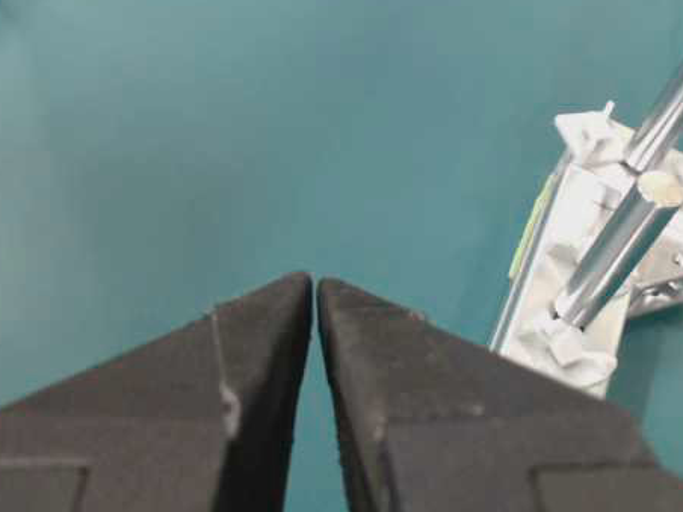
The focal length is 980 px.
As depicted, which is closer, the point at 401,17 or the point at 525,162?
the point at 525,162

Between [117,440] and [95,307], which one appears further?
[95,307]

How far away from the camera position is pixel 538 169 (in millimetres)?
363

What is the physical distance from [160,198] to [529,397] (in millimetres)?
235

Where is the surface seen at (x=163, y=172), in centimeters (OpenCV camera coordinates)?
(-5.8, -2.7, 31.9)

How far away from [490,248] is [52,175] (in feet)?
0.47

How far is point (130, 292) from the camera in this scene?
28.5cm

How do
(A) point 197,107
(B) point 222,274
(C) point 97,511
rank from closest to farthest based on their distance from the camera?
(C) point 97,511, (B) point 222,274, (A) point 197,107

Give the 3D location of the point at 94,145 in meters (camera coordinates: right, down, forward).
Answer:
(-0.080, -0.036, 0.319)

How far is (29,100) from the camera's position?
0.33 meters

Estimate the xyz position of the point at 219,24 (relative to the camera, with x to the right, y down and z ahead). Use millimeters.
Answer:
(-47, -89, 377)

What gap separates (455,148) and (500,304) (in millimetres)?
72

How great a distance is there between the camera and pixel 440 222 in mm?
333

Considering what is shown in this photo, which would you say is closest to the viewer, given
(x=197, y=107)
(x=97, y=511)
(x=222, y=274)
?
(x=97, y=511)

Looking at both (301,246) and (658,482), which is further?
(301,246)

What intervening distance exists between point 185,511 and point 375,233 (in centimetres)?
25.3

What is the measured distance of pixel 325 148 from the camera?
0.34 m

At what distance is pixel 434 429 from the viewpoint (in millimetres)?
84

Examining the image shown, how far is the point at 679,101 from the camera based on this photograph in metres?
0.29

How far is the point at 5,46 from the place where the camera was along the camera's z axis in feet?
1.11

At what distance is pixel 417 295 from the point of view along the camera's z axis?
310 mm

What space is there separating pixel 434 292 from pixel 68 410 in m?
0.23

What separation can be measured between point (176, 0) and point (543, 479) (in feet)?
1.10
